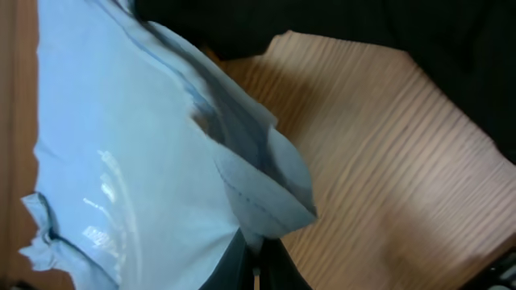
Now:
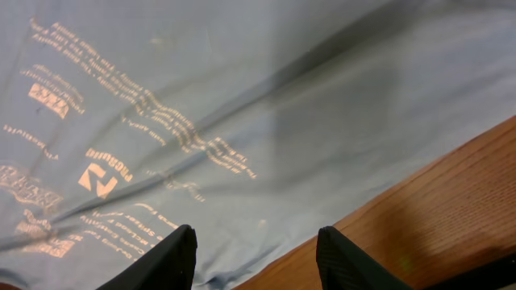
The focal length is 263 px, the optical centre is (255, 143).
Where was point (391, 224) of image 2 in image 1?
[375, 250]
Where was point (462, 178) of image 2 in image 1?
[408, 206]
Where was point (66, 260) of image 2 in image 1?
out of view
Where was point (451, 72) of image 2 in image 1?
[358, 140]
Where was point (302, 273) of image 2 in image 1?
out of view
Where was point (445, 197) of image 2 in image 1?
[405, 222]
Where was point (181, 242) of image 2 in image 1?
on the gripper
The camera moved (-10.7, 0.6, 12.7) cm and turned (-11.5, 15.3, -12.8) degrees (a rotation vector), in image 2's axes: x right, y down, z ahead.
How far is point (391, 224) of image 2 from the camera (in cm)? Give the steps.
In image 1: (375, 250)
Lens distortion: small
Without the rotation = (375, 250) rotated by (11.5, -15.3, 12.8) degrees = (276, 201)
Shift in x = 276 - 391 = -115 px
Pixels from centre = 276 - 255 = 21 px
Depth = (focal length * move right - pixels from centre * move ahead) / shift = (263 * (-10.7) - 21 * 12.7) / (-115) = (-2814.1 - 266.7) / (-115) = -3080.8 / (-115) = 26.8 cm
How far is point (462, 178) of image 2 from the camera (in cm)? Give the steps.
In image 1: (408, 206)
Lens distortion: small
Without the rotation = (408, 206) rotated by (11.5, -15.3, 12.8) degrees = (312, 169)
Shift in x = 312 - 462 = -150 px
Pixels from centre = 312 - 255 = 57 px
Depth = (focal length * move right - pixels from centre * move ahead) / shift = (263 * (-10.7) - 57 * 12.7) / (-150) = (-2814.1 - 723.9) / (-150) = -3538 / (-150) = 23.6 cm
